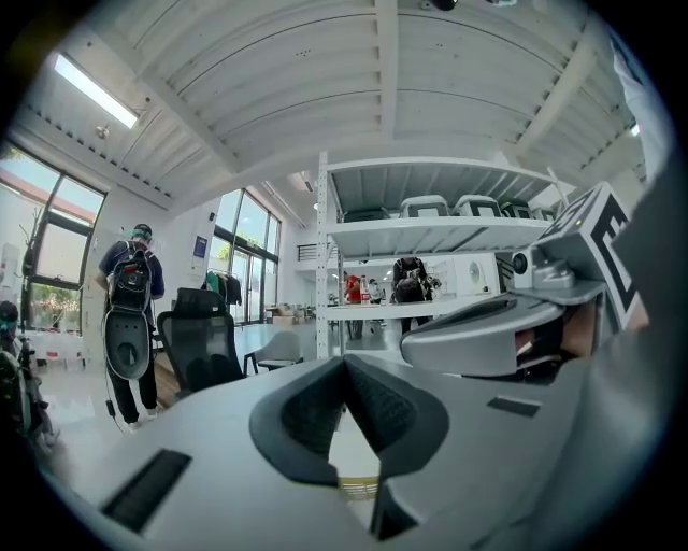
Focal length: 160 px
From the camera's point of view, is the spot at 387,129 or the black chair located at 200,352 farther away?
The spot at 387,129
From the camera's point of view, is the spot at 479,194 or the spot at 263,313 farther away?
The spot at 263,313
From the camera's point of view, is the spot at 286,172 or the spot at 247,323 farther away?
The spot at 247,323
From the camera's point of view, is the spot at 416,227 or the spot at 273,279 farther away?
The spot at 273,279
